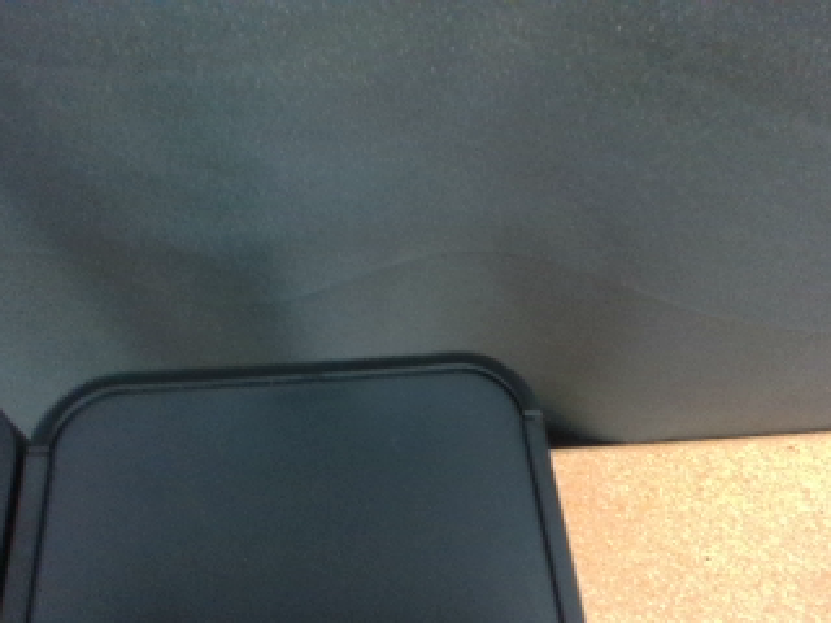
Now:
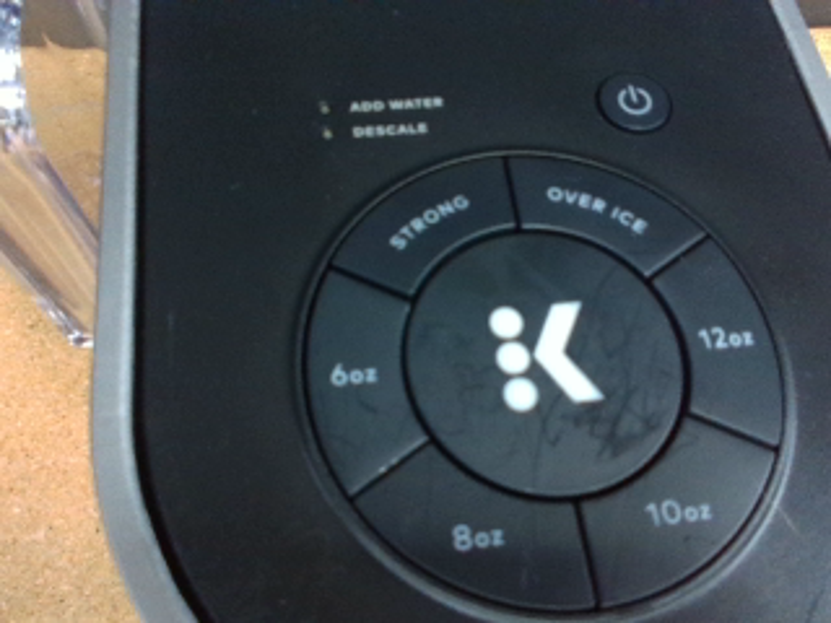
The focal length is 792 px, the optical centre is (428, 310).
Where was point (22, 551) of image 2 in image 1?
out of view
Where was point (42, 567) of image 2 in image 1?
out of view
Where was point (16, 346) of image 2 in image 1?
out of view
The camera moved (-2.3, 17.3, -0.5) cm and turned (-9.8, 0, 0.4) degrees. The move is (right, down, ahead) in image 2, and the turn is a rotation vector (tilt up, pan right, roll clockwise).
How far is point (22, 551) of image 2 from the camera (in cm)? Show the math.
Same point in image 1: out of view, so can't triangulate
Depth ~ 38.6 cm
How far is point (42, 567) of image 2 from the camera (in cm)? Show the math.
Same point in image 1: out of view, so can't triangulate
Depth ~ 38.4 cm
